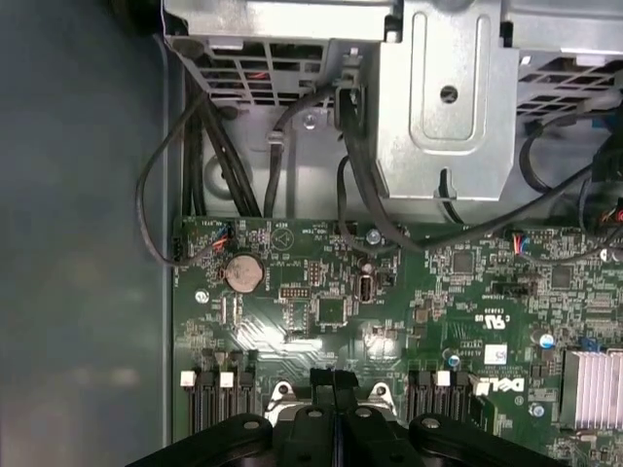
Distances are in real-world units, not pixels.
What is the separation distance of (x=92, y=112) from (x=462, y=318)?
0.207 m

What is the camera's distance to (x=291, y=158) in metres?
0.227

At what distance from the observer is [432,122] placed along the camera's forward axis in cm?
13.1

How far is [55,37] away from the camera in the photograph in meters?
0.113

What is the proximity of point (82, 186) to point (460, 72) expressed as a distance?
0.439 ft

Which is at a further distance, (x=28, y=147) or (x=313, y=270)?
(x=313, y=270)

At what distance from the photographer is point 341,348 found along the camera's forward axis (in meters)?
0.220

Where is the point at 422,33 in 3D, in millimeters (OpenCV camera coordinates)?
(38, -70, 130)

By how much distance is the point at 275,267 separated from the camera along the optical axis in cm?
21.6

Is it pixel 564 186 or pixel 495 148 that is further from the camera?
pixel 564 186

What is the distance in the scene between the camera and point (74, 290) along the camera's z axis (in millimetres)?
125

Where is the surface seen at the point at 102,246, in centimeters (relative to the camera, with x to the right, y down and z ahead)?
(-7.8, 0.3, 14.2)

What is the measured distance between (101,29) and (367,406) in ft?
0.522

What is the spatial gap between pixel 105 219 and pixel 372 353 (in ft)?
0.508

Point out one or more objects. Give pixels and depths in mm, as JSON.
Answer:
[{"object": "metal drive cage", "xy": [448, 108], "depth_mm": 131}, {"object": "heat sink", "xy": [593, 390], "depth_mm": 217}]

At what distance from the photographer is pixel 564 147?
0.231 m

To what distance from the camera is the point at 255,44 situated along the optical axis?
0.137 meters
